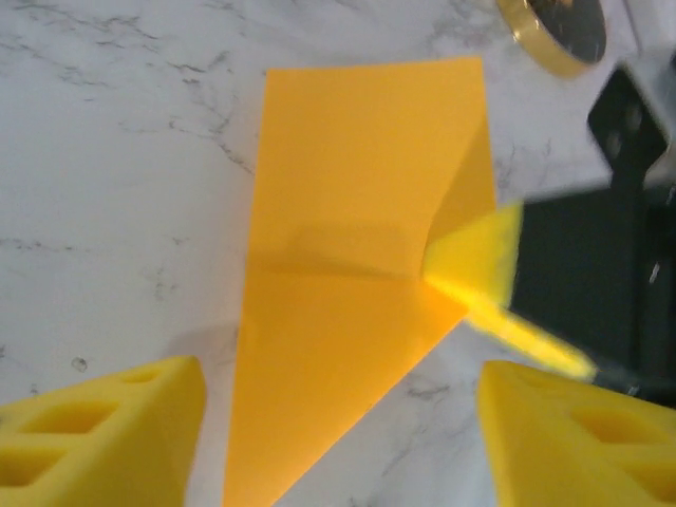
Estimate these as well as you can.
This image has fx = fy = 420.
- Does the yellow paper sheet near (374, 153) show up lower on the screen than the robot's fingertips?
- No.
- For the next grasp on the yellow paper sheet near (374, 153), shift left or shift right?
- Right for the yellow paper sheet near (374, 153).
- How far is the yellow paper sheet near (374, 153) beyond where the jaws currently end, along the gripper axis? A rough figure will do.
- Around 10 cm forward.
